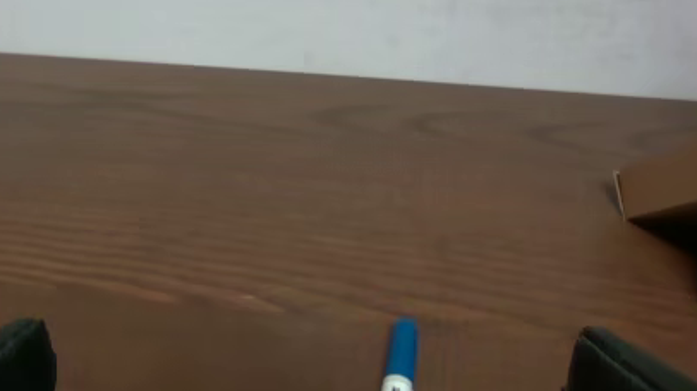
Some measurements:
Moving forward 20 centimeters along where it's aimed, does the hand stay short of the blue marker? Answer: No.
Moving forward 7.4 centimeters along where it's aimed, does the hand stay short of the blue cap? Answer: Yes.
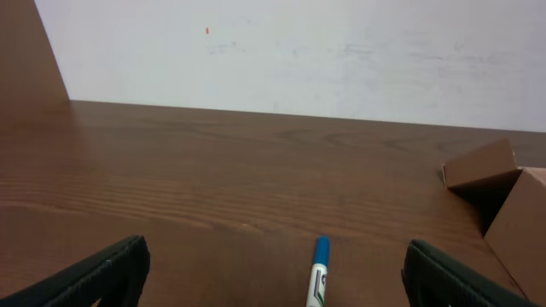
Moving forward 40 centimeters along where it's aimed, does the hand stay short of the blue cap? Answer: No.
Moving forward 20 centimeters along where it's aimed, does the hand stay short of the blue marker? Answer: No.
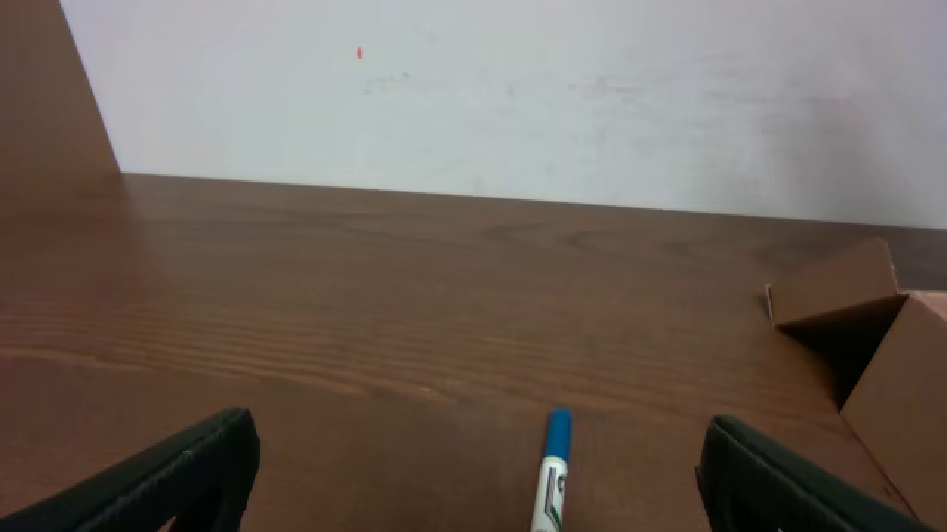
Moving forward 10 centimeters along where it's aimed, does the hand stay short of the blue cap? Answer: Yes.
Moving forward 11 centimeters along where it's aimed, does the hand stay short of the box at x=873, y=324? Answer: Yes.
